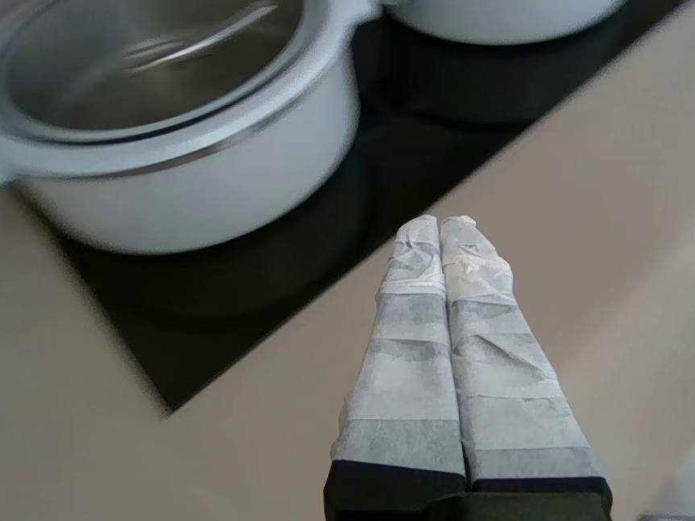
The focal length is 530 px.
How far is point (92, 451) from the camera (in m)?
0.37
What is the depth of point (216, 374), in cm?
40.3
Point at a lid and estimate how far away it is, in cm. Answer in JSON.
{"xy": [151, 44], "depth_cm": 59.9}
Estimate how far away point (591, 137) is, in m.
0.51
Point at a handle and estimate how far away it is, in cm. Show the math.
Position in the image: (254, 11)
Edges: (151, 68), (275, 3)
Size in pixels = sqrt((275 - 151)^2 + (68 - 3)^2) = 140 px
True size: about 16.4 cm
Distance = focal length * true size / size in pixels = 530 * 16.4 / 140 = 62.1 cm
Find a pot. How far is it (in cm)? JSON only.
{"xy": [157, 175], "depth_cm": 37.7}
